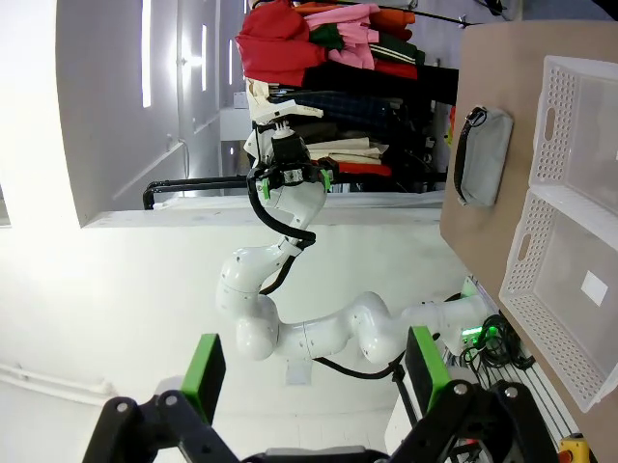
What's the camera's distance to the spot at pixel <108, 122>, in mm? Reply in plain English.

The spot at pixel <108, 122> is at a depth of 2127 millimeters.

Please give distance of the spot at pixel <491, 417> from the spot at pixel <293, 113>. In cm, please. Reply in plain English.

The distance separating the spot at pixel <491, 417> and the spot at pixel <293, 113> is roughly 177 centimeters.

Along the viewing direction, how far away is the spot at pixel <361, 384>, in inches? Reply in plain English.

The camera sees the spot at pixel <361, 384> at a depth of 96 inches.

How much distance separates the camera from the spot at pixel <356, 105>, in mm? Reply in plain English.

The spot at pixel <356, 105> appears at a camera distance of 1674 millimeters.

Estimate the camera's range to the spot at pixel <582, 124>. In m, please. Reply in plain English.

The camera is separated from the spot at pixel <582, 124> by 0.41 meters.

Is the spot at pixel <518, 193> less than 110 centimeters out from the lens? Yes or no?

yes

